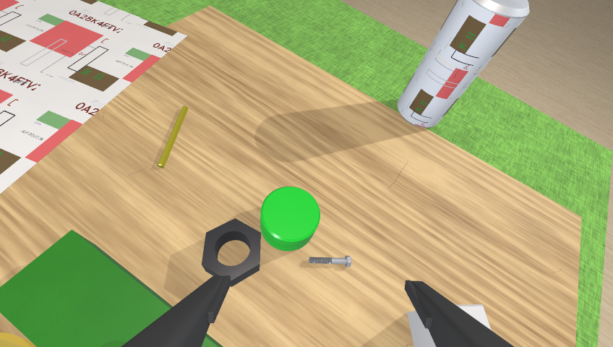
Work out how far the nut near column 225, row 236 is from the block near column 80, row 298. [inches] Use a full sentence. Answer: As the crow flies, the nut near column 225, row 236 to the block near column 80, row 298 is 3.4 in.
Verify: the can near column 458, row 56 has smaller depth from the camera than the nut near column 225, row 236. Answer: Nope.
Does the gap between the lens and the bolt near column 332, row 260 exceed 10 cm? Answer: Yep.
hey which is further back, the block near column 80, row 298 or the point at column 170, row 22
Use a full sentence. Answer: Seen from the camera, of the block near column 80, row 298 and the point at column 170, row 22 the further one is the point at column 170, row 22.
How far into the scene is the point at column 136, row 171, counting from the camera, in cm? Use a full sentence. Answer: Looking through the camera, the point at column 136, row 171 is about 23.3 cm away.
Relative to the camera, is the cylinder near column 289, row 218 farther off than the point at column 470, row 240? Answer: Nope.
